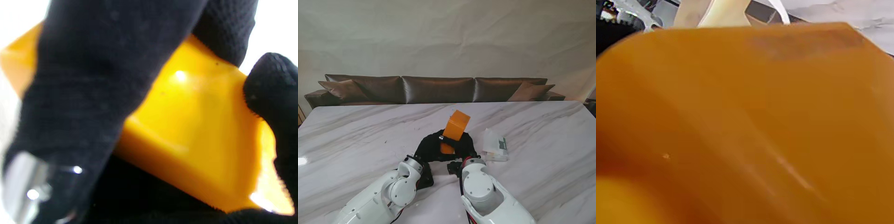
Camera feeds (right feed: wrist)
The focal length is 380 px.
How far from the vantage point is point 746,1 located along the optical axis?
0.915 m

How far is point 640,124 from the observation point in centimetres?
7.8

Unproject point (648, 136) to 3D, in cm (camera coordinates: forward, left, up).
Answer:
(7.7, 1.8, -0.5)

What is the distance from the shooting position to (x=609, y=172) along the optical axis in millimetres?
81

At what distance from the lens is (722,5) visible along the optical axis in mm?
972

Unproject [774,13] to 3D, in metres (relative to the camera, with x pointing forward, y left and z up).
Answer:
(0.824, -0.067, 0.203)

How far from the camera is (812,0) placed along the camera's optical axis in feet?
1.820

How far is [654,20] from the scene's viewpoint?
281.8 cm

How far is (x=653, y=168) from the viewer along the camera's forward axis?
7.7 centimetres

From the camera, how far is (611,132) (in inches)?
3.10

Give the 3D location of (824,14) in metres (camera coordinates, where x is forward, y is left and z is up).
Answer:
(0.583, -0.123, 0.148)

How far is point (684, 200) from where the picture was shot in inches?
2.93
